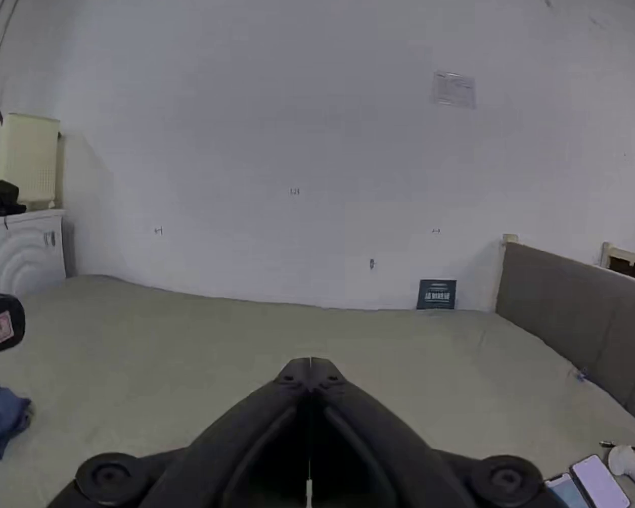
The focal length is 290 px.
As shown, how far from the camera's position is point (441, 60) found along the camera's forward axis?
1016 millimetres

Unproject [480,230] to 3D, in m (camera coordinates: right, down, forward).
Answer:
(0.724, -0.094, 1.149)

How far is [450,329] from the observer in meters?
0.95

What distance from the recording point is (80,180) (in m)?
1.18

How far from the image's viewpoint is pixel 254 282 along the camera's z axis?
1.22 meters

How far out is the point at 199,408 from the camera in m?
0.51

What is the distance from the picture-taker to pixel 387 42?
1.01 meters

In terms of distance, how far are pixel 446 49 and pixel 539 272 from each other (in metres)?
1.03

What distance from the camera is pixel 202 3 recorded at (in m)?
0.97

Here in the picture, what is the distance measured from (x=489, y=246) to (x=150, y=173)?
159.2cm

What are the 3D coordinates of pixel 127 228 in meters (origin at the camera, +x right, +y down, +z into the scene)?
(-0.931, -0.113, 1.206)

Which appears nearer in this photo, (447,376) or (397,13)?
(447,376)

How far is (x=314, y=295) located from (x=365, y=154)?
2.057 feet

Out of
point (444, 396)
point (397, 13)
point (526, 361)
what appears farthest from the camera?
point (397, 13)

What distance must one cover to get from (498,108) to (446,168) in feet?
1.39

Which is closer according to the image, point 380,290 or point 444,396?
point 444,396

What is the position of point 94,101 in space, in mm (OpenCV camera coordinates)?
(-1204, -798, 1090)

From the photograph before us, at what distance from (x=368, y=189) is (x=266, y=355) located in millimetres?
748

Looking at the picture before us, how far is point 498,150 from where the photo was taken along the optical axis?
3.545 ft

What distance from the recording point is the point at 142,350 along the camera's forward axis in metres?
0.68

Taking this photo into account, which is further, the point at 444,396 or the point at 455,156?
the point at 455,156

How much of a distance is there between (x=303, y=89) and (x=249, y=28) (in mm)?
418

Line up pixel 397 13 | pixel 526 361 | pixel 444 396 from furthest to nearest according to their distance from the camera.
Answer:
pixel 397 13 > pixel 526 361 > pixel 444 396
